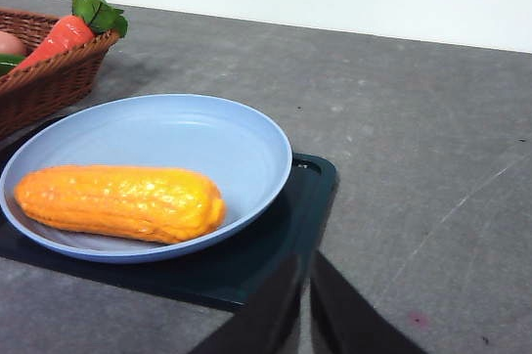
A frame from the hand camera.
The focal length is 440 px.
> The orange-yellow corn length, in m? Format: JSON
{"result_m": 0.131}
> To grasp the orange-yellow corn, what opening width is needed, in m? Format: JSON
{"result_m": 0.043}
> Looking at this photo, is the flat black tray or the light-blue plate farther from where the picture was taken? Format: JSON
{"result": "light-blue plate"}
